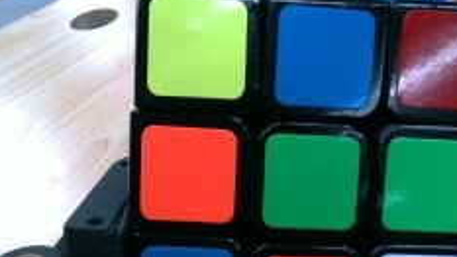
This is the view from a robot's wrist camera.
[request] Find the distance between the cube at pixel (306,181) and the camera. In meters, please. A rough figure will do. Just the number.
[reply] 0.08
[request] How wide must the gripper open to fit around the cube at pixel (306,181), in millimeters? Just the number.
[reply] 17
